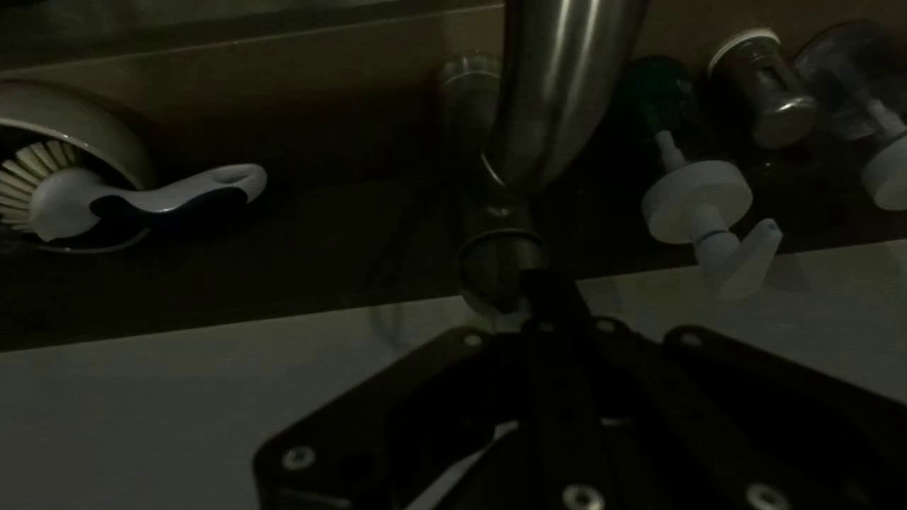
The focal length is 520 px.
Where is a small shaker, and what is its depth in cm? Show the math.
Position in the image: (751, 73)
Edge pixels: (731, 37), (793, 143)
Apparent span = sqrt((793 - 731)**2 + (143 - 37)**2) = 123 px
Real span ~ 8.0 cm
Depth = focal length * real span / apparent span = 520 * 8.0 / 123 = 33.8 cm
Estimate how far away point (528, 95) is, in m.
0.142
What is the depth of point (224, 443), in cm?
34.0
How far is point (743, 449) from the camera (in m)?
0.078
